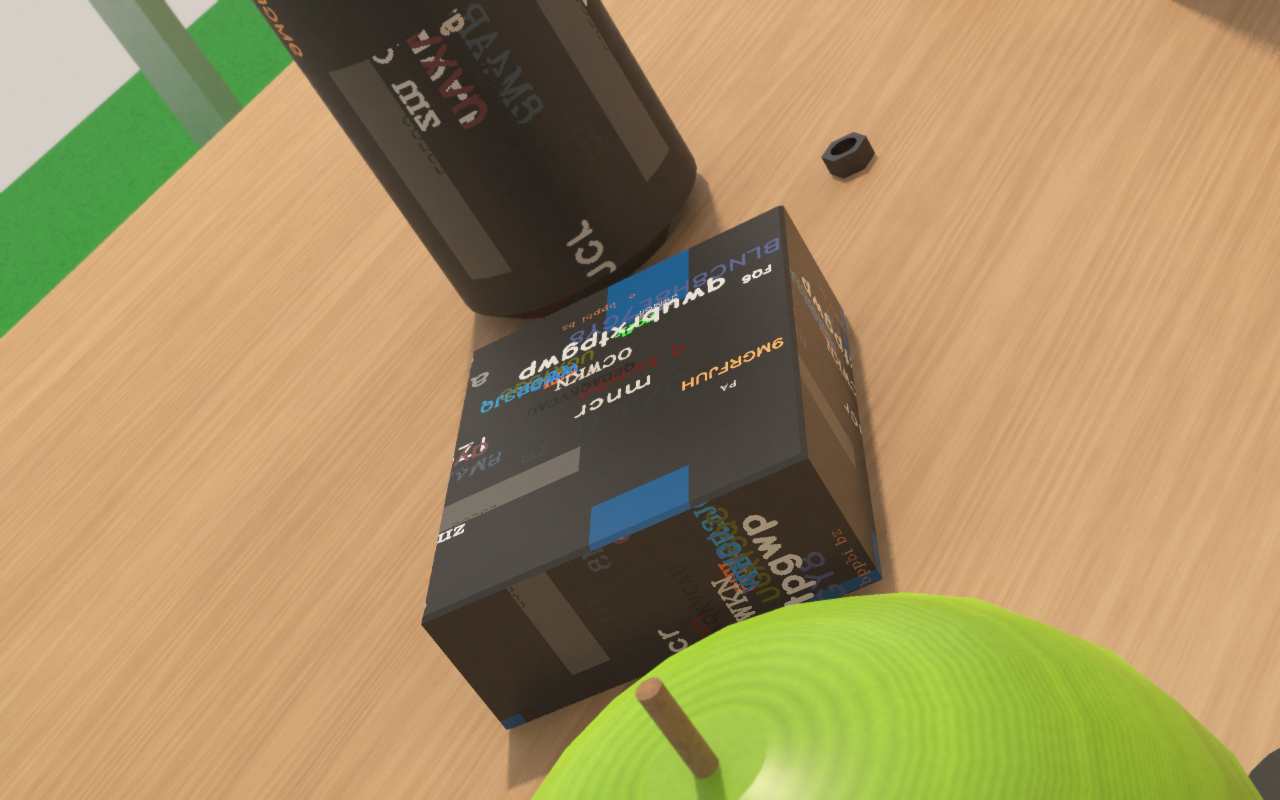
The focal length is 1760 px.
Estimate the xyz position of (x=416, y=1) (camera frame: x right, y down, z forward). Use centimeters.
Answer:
(-4.7, -8.3, 36.7)

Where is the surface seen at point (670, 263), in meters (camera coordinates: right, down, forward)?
(0.006, -0.026, 0.338)

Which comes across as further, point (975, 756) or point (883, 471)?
point (883, 471)

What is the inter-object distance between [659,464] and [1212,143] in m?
0.126

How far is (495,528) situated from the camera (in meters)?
0.295

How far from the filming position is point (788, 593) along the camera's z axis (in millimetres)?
280

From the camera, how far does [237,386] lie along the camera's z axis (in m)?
0.483

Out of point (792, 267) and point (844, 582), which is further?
point (792, 267)

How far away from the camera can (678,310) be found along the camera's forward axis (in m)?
0.321

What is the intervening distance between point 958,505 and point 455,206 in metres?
0.157

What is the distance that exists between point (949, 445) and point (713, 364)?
1.66 inches

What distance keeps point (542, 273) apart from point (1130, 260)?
0.141 meters

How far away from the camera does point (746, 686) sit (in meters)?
0.157

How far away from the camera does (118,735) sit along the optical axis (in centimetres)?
36.6

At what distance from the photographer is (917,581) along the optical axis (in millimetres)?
274

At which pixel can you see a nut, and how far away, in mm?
(848, 155), 389 mm

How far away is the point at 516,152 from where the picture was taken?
0.385m

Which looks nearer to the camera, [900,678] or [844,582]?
[900,678]
